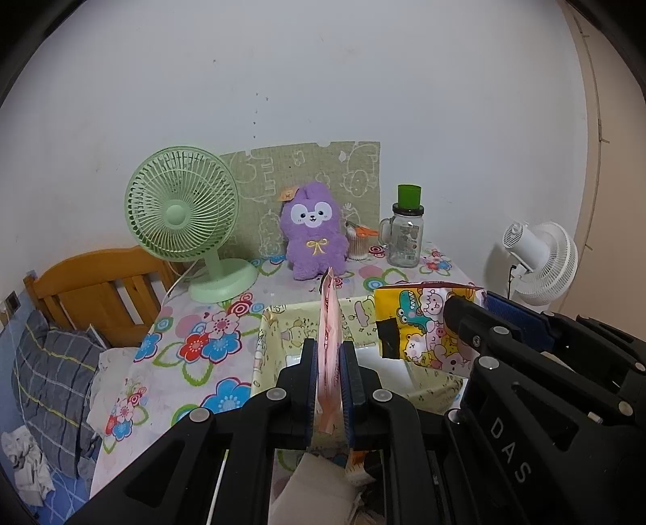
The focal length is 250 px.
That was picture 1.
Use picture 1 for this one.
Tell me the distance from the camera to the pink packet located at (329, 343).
13.1 cm
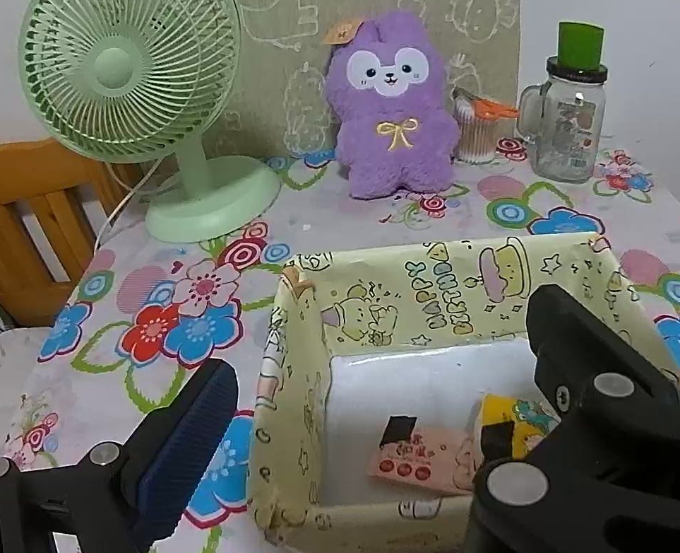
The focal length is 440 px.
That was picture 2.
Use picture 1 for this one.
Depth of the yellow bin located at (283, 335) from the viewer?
32.2 cm
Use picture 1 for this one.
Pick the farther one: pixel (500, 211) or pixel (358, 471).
Pixel (500, 211)
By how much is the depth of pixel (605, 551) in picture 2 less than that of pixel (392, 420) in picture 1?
2.2 cm
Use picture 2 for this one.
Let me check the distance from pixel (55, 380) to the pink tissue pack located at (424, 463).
32.4 cm
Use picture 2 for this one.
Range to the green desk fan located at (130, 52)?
28.4 cm
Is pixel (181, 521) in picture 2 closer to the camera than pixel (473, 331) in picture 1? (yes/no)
No
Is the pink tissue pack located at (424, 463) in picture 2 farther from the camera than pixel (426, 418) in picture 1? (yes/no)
Yes
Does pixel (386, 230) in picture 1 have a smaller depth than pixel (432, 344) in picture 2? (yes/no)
No
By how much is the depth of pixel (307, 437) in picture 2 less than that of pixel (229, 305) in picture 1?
26.7 cm
